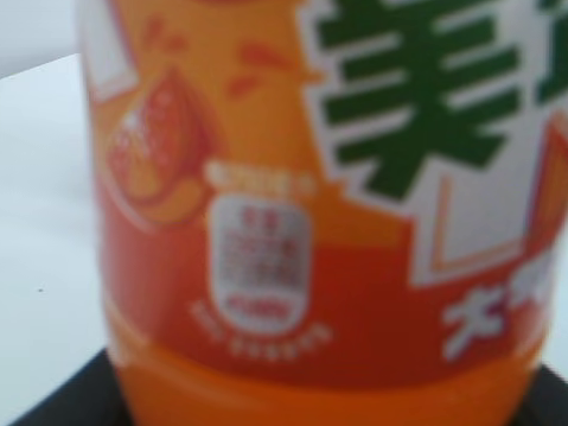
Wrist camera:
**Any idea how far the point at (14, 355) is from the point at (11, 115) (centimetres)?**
Approx. 23.5 centimetres.

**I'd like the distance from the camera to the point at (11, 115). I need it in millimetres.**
Approx. 386 millimetres.

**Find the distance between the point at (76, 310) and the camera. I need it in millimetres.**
Approx. 221 millimetres.

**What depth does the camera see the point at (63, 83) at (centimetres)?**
Approx. 45.0 centimetres.

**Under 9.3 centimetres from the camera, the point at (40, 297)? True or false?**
False.

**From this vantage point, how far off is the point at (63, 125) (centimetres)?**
Approx. 37.7 centimetres.

